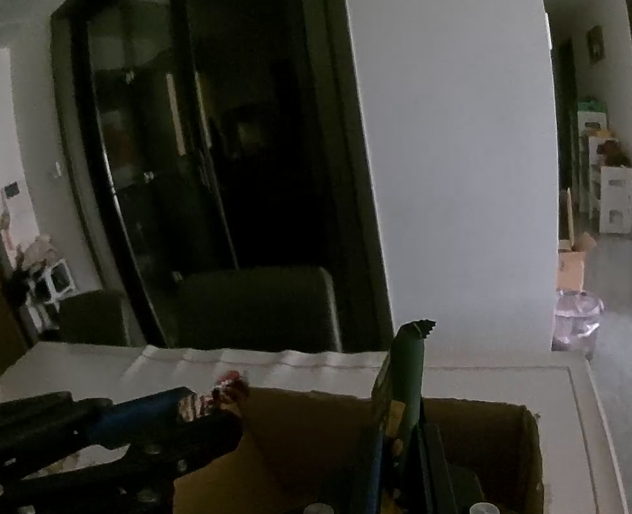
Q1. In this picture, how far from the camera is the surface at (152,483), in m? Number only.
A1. 0.099

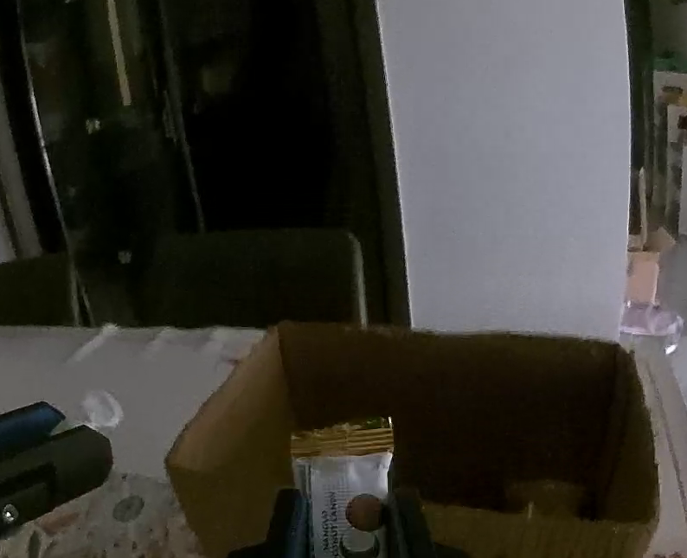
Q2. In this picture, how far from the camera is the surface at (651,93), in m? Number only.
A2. 3.243

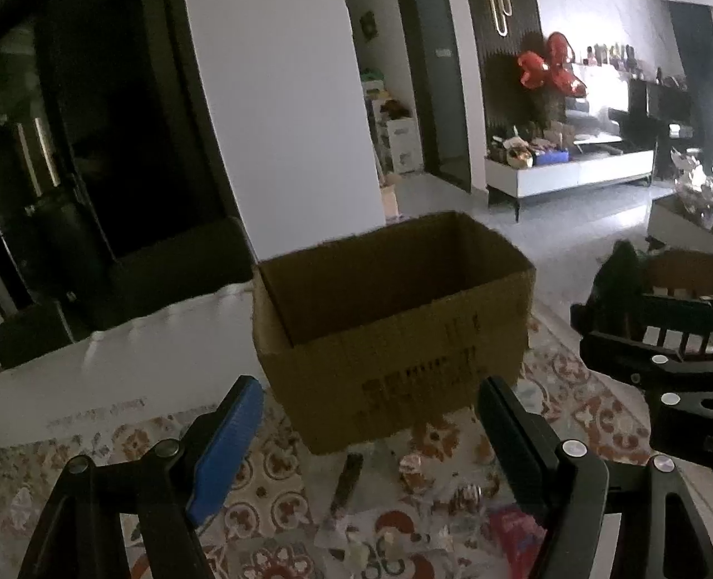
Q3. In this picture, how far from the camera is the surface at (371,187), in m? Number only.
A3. 1.429

